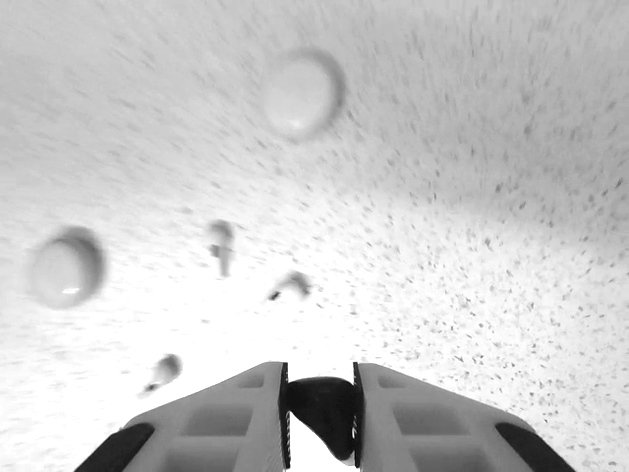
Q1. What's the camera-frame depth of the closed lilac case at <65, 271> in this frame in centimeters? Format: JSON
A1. {"value_cm": 25.6}

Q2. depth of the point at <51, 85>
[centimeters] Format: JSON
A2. {"value_cm": 28.8}

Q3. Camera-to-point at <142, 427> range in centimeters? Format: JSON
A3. {"value_cm": 6.2}

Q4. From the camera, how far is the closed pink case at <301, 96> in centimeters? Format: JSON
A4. {"value_cm": 22.6}

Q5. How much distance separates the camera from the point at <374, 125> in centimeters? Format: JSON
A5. {"value_cm": 23.5}

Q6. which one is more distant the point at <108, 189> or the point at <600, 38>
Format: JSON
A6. {"value": "point at <108, 189>"}

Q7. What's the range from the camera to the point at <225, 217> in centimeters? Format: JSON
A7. {"value_cm": 25.3}

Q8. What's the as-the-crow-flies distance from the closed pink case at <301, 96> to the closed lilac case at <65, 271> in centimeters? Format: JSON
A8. {"value_cm": 19.4}

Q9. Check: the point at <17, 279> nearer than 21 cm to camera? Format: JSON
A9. {"value": false}

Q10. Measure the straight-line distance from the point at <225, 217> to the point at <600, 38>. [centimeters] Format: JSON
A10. {"value_cm": 24.2}

